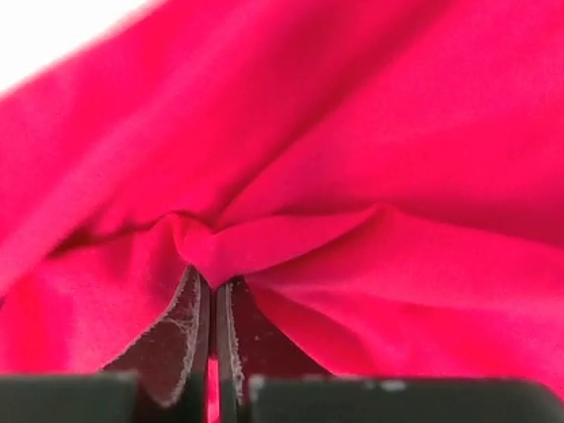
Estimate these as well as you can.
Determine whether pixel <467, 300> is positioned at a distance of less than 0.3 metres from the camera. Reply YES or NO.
YES

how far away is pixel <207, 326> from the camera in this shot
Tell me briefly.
Pixel <207, 326> has a depth from the camera of 0.099 metres.

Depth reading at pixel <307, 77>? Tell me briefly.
In this image, the depth of pixel <307, 77> is roughly 0.142 metres.

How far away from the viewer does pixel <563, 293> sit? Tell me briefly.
The camera is separated from pixel <563, 293> by 0.150 metres.

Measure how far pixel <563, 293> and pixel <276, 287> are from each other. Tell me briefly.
Going straight from pixel <563, 293> to pixel <276, 287> covers 0.077 metres.

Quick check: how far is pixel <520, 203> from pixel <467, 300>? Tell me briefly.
As the crow flies, pixel <520, 203> to pixel <467, 300> is 0.030 metres.

